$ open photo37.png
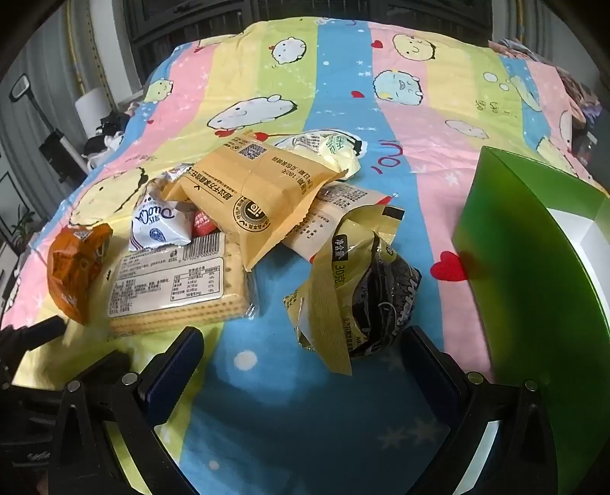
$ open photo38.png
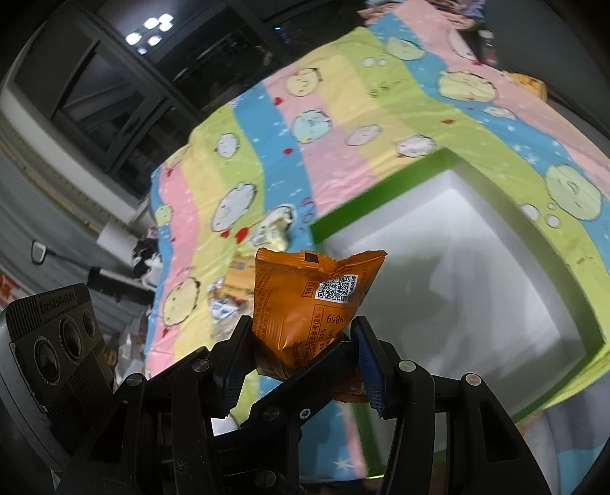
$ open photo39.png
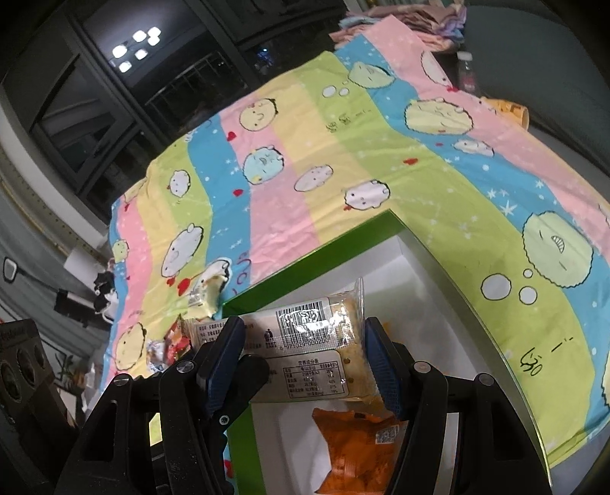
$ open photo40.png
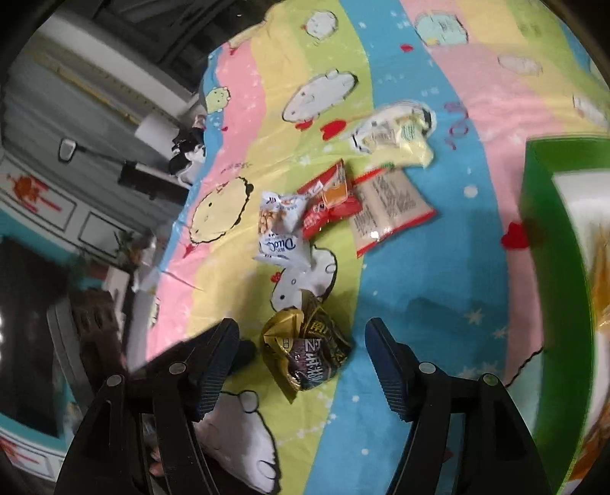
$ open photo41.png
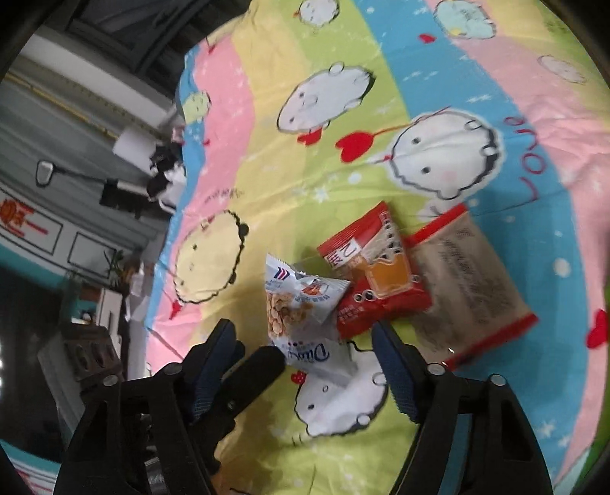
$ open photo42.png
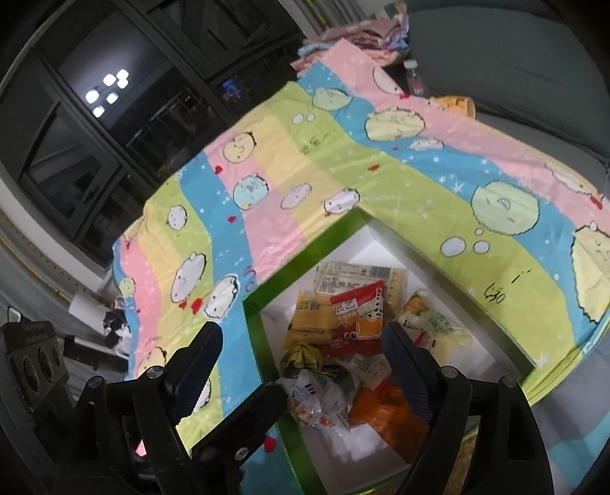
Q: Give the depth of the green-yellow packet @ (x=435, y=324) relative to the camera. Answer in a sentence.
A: The image puts the green-yellow packet @ (x=435, y=324) at a depth of 18.5 cm.
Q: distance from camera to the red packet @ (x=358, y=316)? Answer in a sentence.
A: The distance between the lens and the red packet @ (x=358, y=316) is 23.0 cm.
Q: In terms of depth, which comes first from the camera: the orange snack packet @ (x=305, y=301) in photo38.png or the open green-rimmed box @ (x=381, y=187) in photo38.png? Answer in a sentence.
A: Of the orange snack packet @ (x=305, y=301) in photo38.png and the open green-rimmed box @ (x=381, y=187) in photo38.png, the one in front from the camera's view is the orange snack packet.
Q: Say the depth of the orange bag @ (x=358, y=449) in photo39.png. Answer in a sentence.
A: The z-distance from the camera to the orange bag @ (x=358, y=449) in photo39.png is 11.3 cm.
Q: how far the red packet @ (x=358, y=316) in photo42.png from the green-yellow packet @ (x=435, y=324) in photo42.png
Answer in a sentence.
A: Measured point to point, the red packet @ (x=358, y=316) in photo42.png and the green-yellow packet @ (x=435, y=324) in photo42.png are 7.8 cm apart.
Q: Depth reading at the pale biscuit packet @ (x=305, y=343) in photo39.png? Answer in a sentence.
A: The image puts the pale biscuit packet @ (x=305, y=343) in photo39.png at a depth of 10.9 cm.
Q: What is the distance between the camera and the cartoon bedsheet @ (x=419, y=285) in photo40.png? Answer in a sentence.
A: The cartoon bedsheet @ (x=419, y=285) in photo40.png sits 15.5 cm from the camera.
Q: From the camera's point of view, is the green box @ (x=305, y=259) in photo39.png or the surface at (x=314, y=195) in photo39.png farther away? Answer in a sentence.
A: Of the surface at (x=314, y=195) in photo39.png and the green box @ (x=305, y=259) in photo39.png, the camera is farther from the surface at (x=314, y=195) in photo39.png.
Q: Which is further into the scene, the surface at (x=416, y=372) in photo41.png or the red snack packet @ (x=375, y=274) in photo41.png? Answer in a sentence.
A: Out of the surface at (x=416, y=372) in photo41.png and the red snack packet @ (x=375, y=274) in photo41.png, the one further from the camera is the red snack packet @ (x=375, y=274) in photo41.png.
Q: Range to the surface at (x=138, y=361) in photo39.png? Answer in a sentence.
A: Seen from the camera, the surface at (x=138, y=361) in photo39.png lies at a depth of 37.4 cm.
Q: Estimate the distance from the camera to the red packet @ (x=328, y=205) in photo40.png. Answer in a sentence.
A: Along the camera's viewing axis, the red packet @ (x=328, y=205) in photo40.png is 20.4 cm out.
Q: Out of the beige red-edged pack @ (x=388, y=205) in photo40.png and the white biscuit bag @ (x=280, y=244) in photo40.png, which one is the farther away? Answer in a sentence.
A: Seen from the camera, of the beige red-edged pack @ (x=388, y=205) in photo40.png and the white biscuit bag @ (x=280, y=244) in photo40.png the further one is the white biscuit bag.
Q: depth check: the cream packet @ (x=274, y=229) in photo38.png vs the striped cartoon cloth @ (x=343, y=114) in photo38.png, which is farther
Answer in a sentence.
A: Comparing how far the cream packet @ (x=274, y=229) in photo38.png and the striped cartoon cloth @ (x=343, y=114) in photo38.png are from the camera, the farther is the striped cartoon cloth.
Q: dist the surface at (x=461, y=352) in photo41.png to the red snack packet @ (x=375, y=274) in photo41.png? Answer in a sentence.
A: The red snack packet @ (x=375, y=274) in photo41.png lies at a distance from the surface at (x=461, y=352) in photo41.png of about 6.7 cm.
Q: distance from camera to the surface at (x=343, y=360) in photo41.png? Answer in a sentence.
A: The range from the camera to the surface at (x=343, y=360) in photo41.png is 13.9 cm.
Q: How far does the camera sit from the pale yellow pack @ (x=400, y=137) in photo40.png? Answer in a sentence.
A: The image puts the pale yellow pack @ (x=400, y=137) in photo40.png at a depth of 17.9 cm.
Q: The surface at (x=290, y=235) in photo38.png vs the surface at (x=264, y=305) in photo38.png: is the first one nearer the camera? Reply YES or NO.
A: NO
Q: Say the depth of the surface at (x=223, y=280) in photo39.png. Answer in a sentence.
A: The camera is separated from the surface at (x=223, y=280) in photo39.png by 38.4 cm.
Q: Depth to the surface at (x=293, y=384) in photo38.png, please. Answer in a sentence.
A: The distance between the lens and the surface at (x=293, y=384) in photo38.png is 8.3 cm.
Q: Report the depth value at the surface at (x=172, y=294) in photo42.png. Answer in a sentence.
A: Looking through the camera, the surface at (x=172, y=294) in photo42.png is about 60.2 cm away.
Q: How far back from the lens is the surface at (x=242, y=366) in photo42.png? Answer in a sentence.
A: The surface at (x=242, y=366) in photo42.png lies at roughly 33.0 cm from the camera.
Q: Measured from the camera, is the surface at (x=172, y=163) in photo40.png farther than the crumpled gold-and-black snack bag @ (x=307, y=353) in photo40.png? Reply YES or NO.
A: YES
